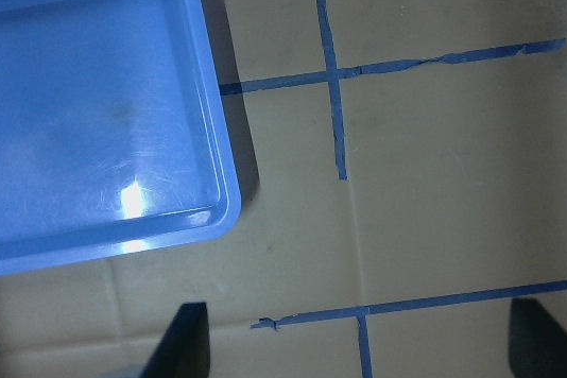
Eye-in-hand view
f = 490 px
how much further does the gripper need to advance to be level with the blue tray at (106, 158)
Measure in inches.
12.5

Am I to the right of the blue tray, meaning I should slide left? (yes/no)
yes

